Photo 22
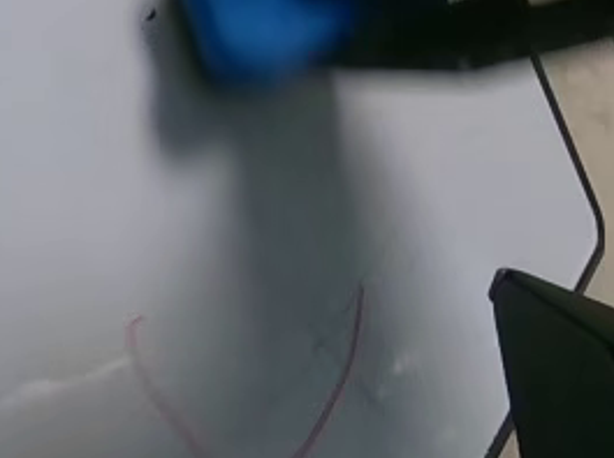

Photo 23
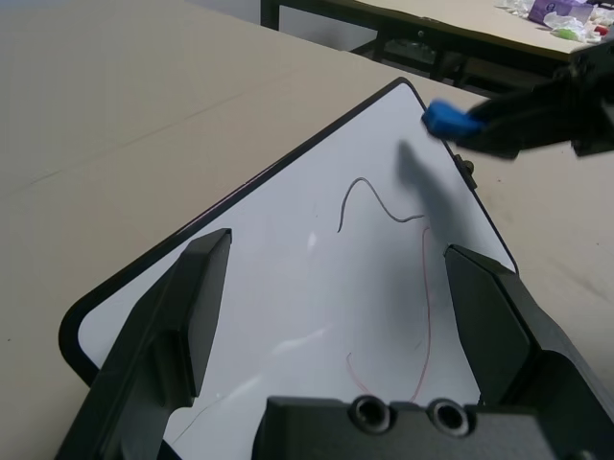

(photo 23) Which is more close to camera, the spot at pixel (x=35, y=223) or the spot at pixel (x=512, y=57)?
spot at pixel (x=35, y=223)
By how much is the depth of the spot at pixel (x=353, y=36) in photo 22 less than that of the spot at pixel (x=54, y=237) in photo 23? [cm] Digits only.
5.8
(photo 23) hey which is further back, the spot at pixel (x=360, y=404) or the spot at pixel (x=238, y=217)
spot at pixel (x=238, y=217)
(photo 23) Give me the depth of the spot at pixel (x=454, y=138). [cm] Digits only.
26.2
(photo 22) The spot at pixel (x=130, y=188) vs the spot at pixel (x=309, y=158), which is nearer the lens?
spot at pixel (x=130, y=188)
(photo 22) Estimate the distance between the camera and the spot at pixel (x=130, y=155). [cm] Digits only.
17.1
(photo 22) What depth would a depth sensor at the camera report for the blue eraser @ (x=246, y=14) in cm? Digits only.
18.8
